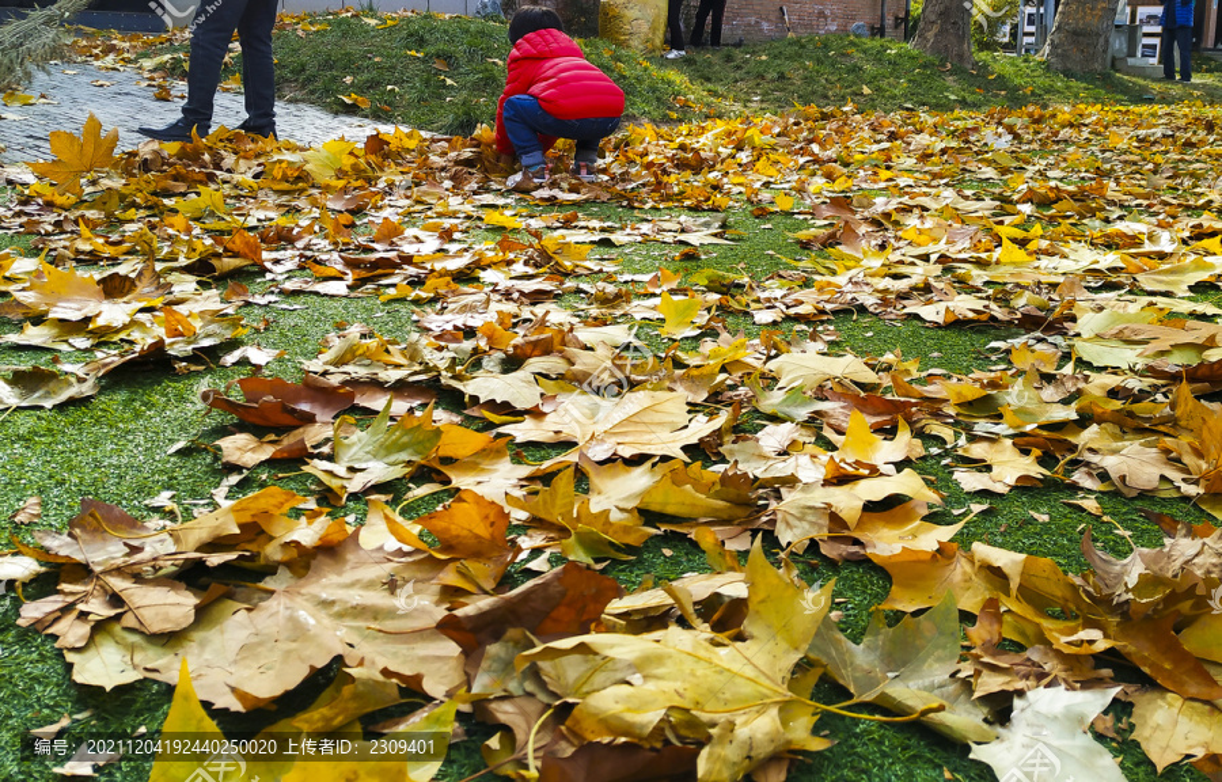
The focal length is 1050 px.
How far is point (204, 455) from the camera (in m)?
1.703
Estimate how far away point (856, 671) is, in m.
1.385
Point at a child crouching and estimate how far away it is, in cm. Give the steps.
Pixel: (551, 99)
Opposite edges: (541, 7), (575, 175)
Apparent size = √((575 − 541)² + (175 − 7)²) = 171 px
Actual size ≈ 58.6 cm
Depth = focal length × actual size / apparent size = 1050 × 58.6 / 171 = 359.8 cm
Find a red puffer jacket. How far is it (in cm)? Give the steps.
Pixel: (557, 82)
Opposite edges: (508, 72), (622, 97)
Apparent size = √((622 − 508)² + (97 − 72)²) = 117 px
Actual size ≈ 39.6 cm
Depth = focal length × actual size / apparent size = 1050 × 39.6 / 117 = 355.4 cm
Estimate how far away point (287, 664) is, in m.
1.358
